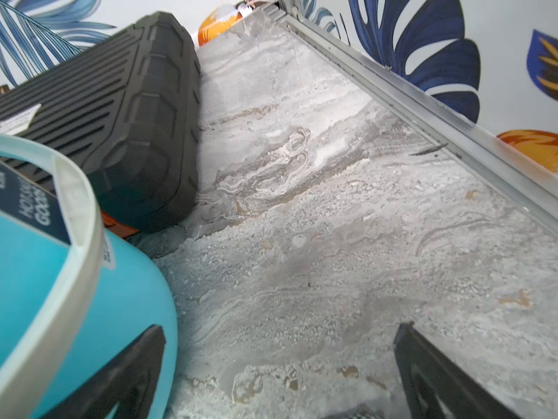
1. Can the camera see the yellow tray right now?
No
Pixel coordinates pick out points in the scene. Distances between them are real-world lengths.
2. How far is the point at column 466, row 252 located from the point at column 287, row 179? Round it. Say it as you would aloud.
Thirteen centimetres
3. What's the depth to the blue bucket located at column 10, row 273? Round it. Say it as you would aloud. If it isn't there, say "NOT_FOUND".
Eight centimetres
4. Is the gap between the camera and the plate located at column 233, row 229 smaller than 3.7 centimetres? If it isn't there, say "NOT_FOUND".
NOT_FOUND
